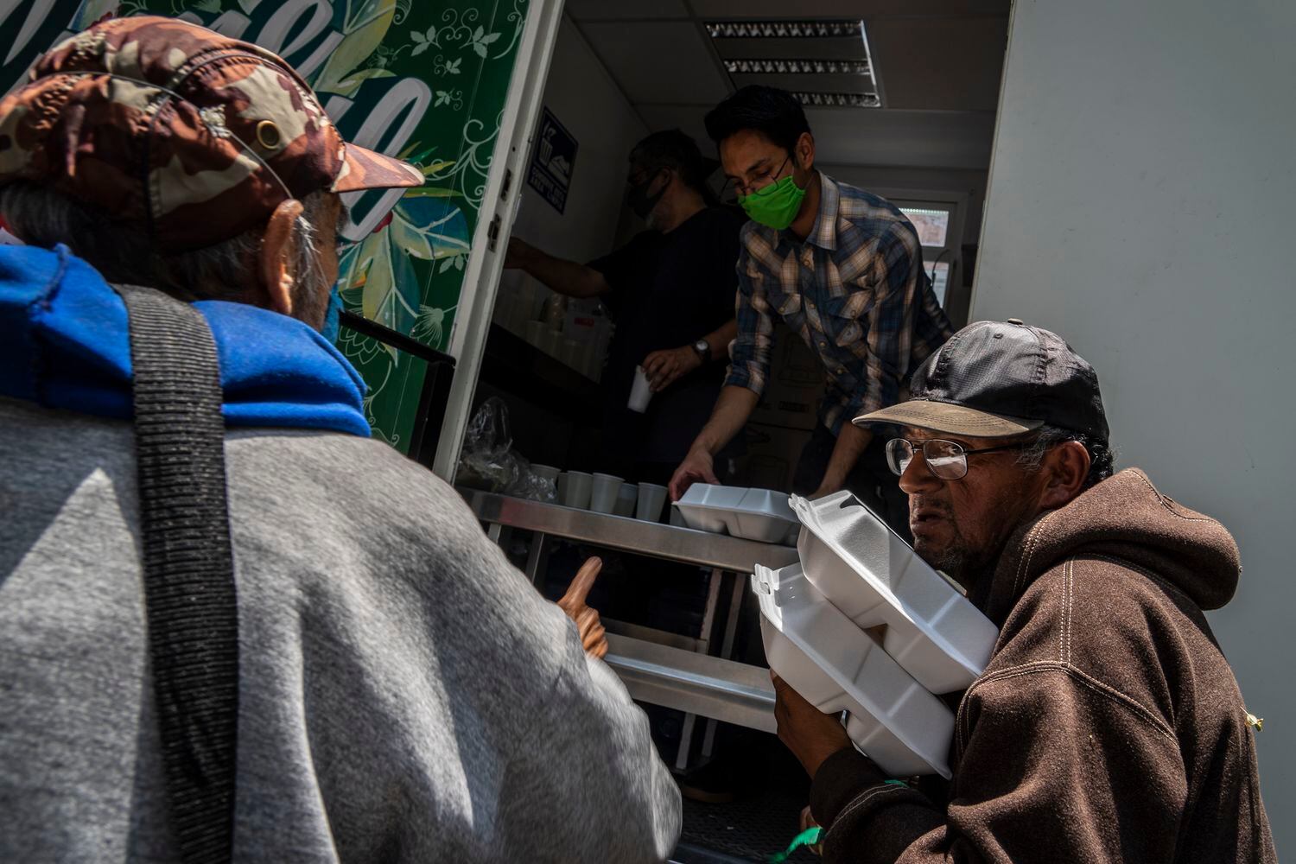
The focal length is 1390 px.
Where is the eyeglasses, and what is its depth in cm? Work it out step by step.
Location: (938, 454)
Endpoints: (886, 456), (1033, 443)
Size in pixels = √((1033 − 886)² + (456 − 443)²) = 148 px
Real size ≈ 15.5 cm
Depth = focal length × real size ÷ size in pixels = 1390 × 15.5 ÷ 148 = 145.6 cm
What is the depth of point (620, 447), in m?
2.837
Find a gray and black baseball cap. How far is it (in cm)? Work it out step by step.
Location: (1000, 386)
Endpoints: (854, 420), (1095, 381)
Size in pixels = √((1095 − 854)² + (420 − 381)²) = 244 px
Real size ≈ 25.2 cm
Depth = focal length × real size ÷ size in pixels = 1390 × 25.2 ÷ 244 = 143.6 cm
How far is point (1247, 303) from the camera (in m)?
1.929
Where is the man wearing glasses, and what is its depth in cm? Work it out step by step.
Location: (818, 297)
Endpoints: (779, 91), (899, 530)
Size in pixels = √((899 − 779)² + (530 − 91)²) = 455 px
Real size ≈ 76.7 cm
Depth = focal length × real size ÷ size in pixels = 1390 × 76.7 ÷ 455 = 234.3 cm
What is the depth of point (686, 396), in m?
2.757
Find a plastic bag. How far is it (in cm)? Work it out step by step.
Location: (498, 457)
Endpoints: (471, 420), (549, 503)
Size in pixels = √((549 − 471)² + (503 − 420)²) = 114 px
Real size ≈ 20.5 cm
Depth = focal length × real size ÷ size in pixels = 1390 × 20.5 ÷ 114 = 250.0 cm
